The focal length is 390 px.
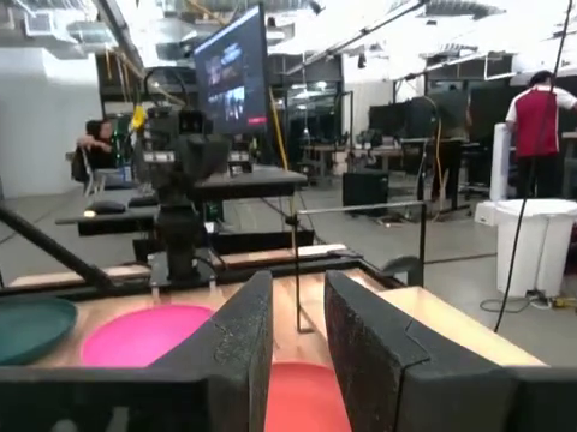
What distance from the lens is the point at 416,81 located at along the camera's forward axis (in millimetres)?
4916

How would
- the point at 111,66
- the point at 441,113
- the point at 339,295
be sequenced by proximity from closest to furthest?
the point at 339,295 < the point at 441,113 < the point at 111,66

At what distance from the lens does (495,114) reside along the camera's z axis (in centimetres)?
401.9

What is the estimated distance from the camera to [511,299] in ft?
8.176

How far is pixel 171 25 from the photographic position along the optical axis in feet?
14.575

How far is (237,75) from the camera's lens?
128.4 centimetres

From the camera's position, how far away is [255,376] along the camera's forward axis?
0.229 ft

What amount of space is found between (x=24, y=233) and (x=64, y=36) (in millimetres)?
5072

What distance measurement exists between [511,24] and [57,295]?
5.601 meters

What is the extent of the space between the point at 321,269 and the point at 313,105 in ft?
14.711

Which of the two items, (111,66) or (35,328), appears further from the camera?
(111,66)

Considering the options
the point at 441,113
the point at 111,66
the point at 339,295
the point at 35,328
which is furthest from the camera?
the point at 111,66

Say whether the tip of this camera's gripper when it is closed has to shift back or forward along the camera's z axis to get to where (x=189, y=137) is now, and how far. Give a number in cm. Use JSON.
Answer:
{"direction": "forward", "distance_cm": 44.2}

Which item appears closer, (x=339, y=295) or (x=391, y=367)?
(x=391, y=367)

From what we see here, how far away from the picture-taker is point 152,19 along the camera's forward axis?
4.359 m

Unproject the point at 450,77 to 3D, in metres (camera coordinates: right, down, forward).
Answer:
(1.980, -1.705, 4.902)

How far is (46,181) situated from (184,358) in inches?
224.18

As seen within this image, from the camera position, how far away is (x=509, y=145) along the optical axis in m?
3.678

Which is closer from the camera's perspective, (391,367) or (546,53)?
(391,367)

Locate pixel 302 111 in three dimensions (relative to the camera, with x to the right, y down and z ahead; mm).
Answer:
(170, -1336, 4988)

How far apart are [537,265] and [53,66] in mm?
5366

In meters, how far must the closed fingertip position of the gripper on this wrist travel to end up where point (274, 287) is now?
0.634

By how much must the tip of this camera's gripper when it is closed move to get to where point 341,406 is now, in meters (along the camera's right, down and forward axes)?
(0.052, 0.182, 0.304)

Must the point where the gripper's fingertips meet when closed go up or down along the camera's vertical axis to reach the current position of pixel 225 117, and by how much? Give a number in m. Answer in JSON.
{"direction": "up", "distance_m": 0.373}

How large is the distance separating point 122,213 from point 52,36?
15.586 ft

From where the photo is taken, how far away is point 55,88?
15.294ft

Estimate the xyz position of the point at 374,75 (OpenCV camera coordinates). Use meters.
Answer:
(1.070, -1.767, 4.954)
